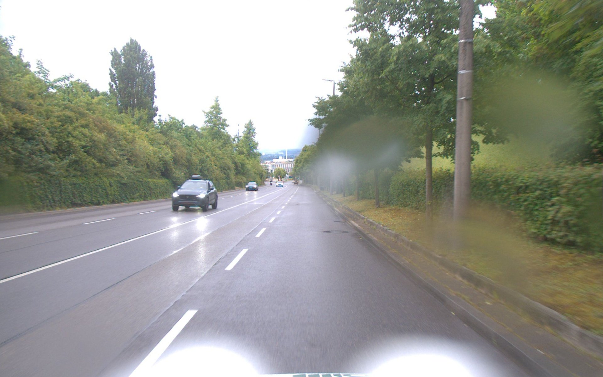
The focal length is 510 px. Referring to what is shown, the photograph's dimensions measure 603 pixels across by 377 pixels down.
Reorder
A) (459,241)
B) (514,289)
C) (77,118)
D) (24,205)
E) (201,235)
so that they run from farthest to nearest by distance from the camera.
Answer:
(77,118) → (24,205) → (201,235) → (459,241) → (514,289)

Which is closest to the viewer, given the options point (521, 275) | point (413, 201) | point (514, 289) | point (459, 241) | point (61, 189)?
point (514, 289)

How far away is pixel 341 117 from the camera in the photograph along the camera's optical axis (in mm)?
21534

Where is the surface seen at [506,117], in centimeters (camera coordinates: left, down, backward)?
(-458, -149, -1161)

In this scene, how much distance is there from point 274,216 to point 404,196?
7.36 metres

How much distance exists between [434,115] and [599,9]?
8295mm

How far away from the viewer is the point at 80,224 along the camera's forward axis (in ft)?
59.8

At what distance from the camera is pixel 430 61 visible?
1218cm

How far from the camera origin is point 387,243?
12443mm

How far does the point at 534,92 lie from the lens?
578 inches

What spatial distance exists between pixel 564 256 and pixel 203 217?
60.2ft

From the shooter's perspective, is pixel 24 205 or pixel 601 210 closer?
pixel 601 210

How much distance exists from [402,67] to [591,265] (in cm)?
658

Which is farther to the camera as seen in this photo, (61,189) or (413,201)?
(61,189)

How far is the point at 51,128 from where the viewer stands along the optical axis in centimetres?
2539

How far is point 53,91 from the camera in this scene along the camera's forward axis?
28.5 meters

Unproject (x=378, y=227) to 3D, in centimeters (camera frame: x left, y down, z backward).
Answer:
(-231, 129, -1623)

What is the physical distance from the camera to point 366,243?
13.7 meters

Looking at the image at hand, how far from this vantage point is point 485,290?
21.9 ft

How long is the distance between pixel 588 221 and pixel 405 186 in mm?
12498

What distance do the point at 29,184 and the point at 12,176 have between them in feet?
2.67

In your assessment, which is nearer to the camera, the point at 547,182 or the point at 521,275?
the point at 521,275

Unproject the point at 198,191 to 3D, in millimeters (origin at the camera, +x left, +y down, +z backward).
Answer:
(6070, 310, -28542)
